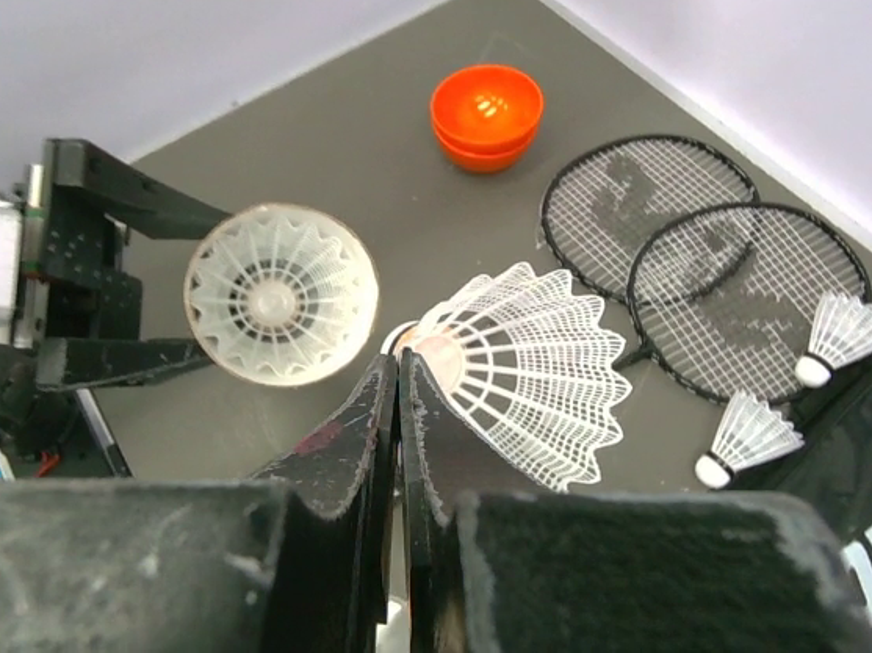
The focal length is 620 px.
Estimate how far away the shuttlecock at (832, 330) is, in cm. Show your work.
Real size ≈ 5.5 cm
Opposite edges: (817, 306), (852, 361)
Size in the image = √((852 - 817)² + (361 - 306)²) = 65 px
Distance from the camera = focal length × real size / size in the image = 620 × 5.5 / 65 = 52.5 cm
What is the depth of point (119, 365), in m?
0.277
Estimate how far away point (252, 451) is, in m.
0.537
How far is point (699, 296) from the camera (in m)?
0.586
